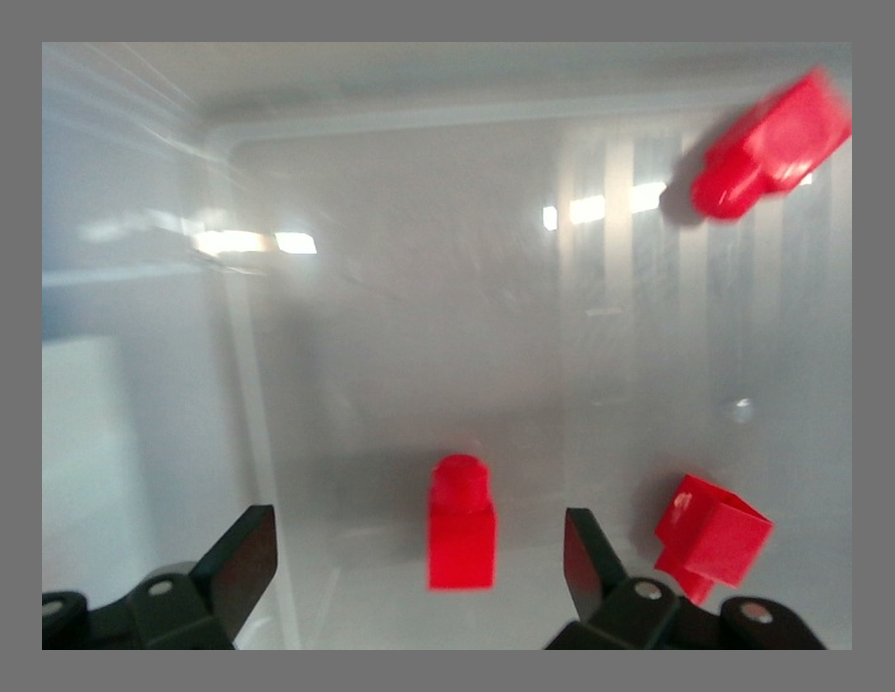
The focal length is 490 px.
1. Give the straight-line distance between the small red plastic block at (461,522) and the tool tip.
6.0 cm
